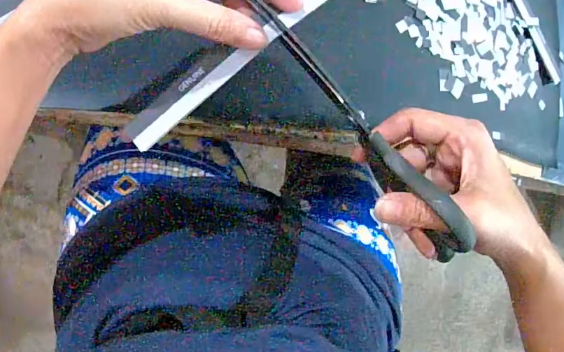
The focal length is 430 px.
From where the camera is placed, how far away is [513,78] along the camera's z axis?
37.9 cm

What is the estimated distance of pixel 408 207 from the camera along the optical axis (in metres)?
0.22

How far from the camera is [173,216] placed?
1.206ft

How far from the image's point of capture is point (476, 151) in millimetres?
238

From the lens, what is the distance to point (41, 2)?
0.17 meters

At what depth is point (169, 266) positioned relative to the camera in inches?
13.08

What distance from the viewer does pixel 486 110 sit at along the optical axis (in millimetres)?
374

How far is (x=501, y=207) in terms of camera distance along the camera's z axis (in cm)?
22.1

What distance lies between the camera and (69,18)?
0.18 m
